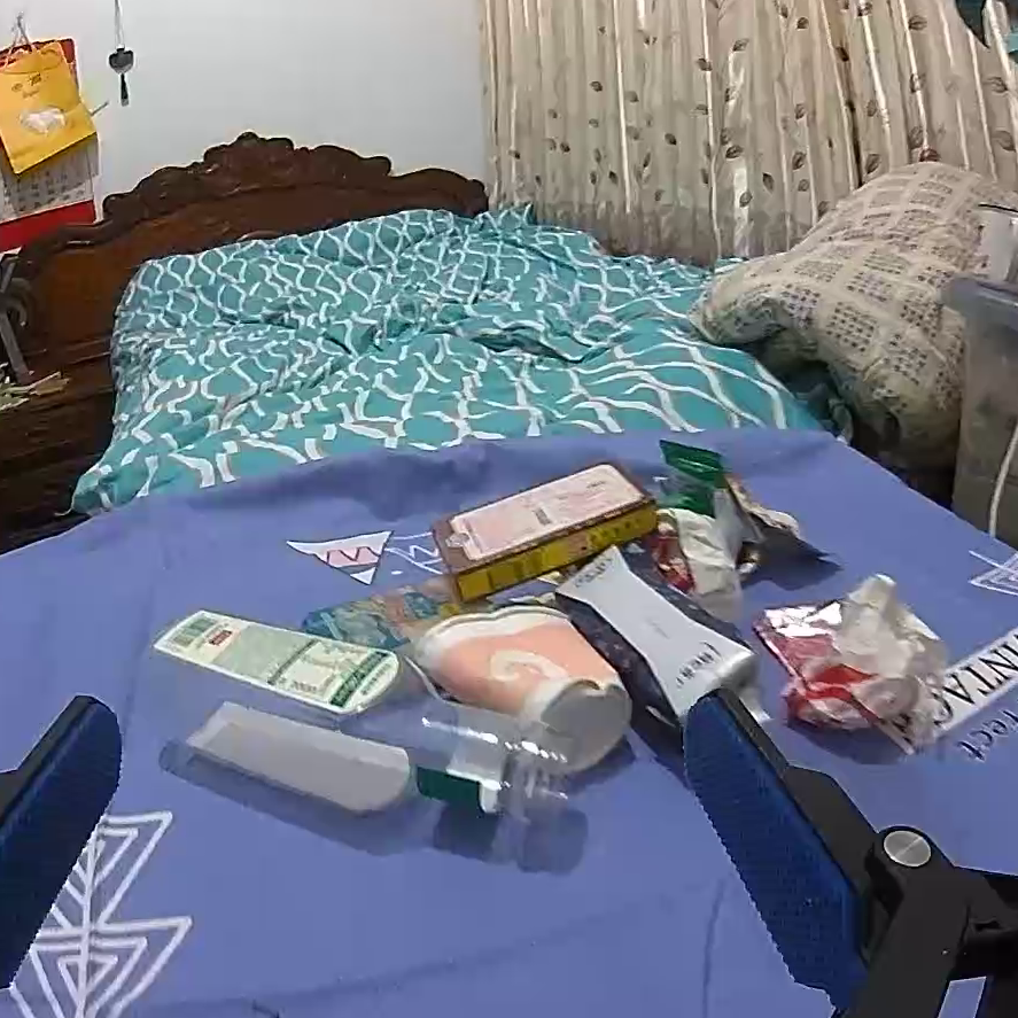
The longest visible dimension of the flat yellow box at <549, 528> is 12.0 cm.
Out of the blue-clothed table at <428, 947> and the pink paper cup at <520, 671>, the one further from the camera is the pink paper cup.
The distance between the lens and the bed at <428, 339> is 125.7 cm.
Measured from the camera, the closer of the crumpled red-and-white wrapper at <853, 666> and the flat yellow box at <549, 528> is the crumpled red-and-white wrapper.
